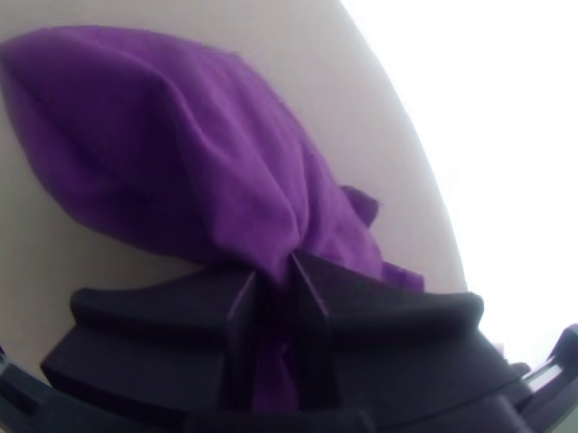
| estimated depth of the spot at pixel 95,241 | 14.5 centimetres |
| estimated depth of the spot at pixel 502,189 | 40.1 centimetres |
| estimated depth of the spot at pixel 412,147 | 34.2 centimetres |
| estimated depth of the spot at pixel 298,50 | 26.4 centimetres |
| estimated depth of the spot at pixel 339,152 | 26.6 centimetres |
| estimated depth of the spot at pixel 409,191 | 31.9 centimetres |
